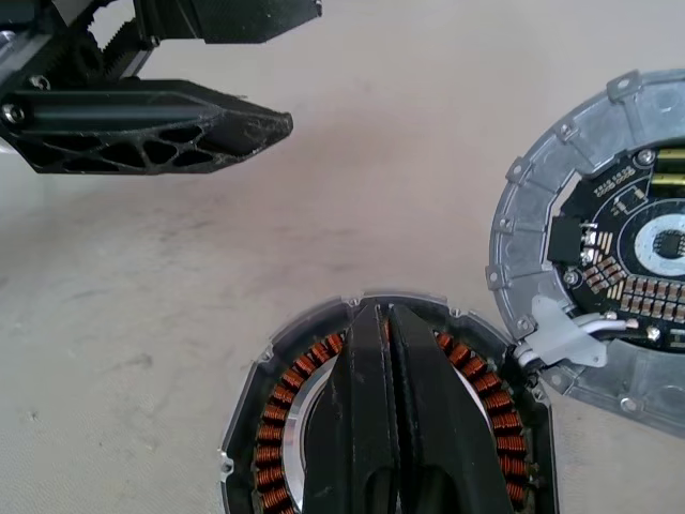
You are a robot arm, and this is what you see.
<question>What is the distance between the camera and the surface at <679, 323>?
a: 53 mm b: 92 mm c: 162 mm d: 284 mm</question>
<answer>b</answer>
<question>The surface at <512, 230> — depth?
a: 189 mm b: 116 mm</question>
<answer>b</answer>
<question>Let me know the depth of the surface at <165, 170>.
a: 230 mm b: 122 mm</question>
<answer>b</answer>
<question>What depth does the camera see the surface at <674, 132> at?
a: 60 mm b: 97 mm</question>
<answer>b</answer>
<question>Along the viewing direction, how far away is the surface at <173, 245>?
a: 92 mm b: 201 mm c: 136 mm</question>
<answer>b</answer>
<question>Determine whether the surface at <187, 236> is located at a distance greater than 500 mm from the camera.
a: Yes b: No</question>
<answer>b</answer>
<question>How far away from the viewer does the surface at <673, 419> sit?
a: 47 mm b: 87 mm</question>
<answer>b</answer>
